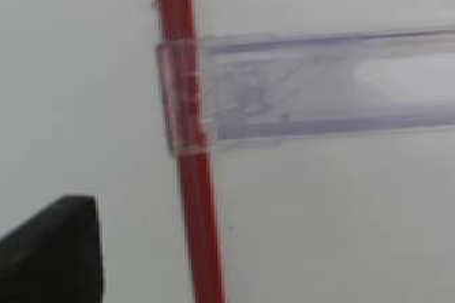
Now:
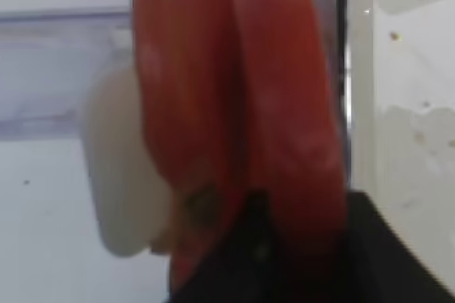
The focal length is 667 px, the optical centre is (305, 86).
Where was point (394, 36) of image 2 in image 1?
out of view
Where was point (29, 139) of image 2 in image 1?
out of view
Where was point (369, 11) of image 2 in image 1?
out of view
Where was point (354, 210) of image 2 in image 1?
on the gripper
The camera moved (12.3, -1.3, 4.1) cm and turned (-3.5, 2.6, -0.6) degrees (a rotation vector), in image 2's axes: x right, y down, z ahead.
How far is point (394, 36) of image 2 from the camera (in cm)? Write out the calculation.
In image 1: out of view, so can't triangulate
Estimated depth ≈ 17.1 cm
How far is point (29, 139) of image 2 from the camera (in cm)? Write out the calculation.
In image 1: out of view, so can't triangulate
Estimated depth ≈ 18.4 cm
